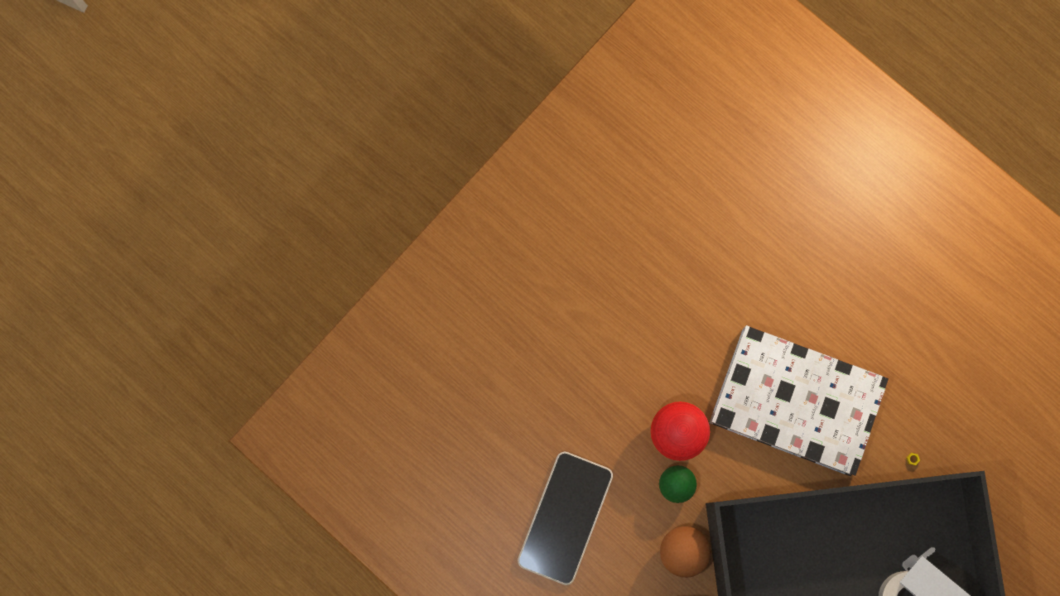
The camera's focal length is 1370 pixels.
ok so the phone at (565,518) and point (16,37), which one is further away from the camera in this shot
Point (16,37)
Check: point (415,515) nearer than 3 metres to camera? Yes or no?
Yes
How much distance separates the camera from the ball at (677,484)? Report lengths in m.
Approx. 1.54 metres
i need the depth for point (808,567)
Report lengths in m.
Approx. 1.56 metres
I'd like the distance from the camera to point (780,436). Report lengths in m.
Approx. 1.56 metres
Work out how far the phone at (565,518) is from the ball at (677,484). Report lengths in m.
Approx. 0.14 metres
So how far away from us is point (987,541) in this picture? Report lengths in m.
Approx. 1.51 metres
